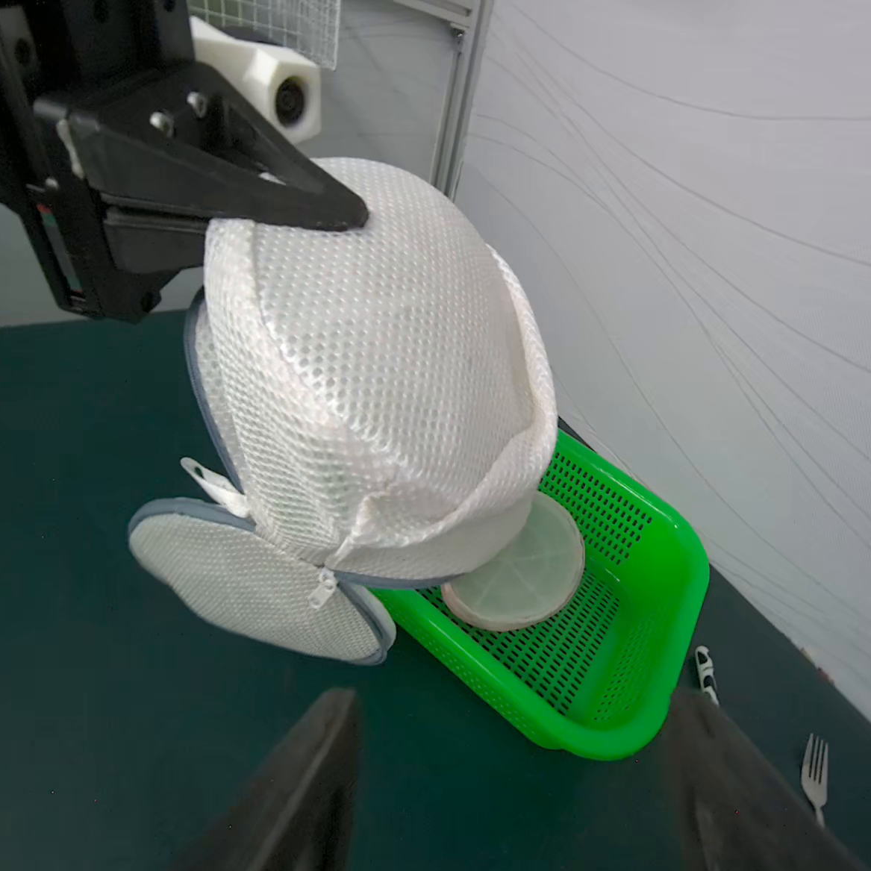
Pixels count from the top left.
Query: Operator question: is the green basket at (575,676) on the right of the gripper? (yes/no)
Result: yes
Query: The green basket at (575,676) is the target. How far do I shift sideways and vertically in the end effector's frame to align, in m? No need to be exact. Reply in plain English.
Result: Aligning the claw with the green basket at (575,676) in the gripper frame takes 0.06 metres right and 0.31 metres down.
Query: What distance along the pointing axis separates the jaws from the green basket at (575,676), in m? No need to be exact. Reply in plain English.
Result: In the gripper's forward direction, the gap from the tips to the green basket at (575,676) measures 0.27 metres.
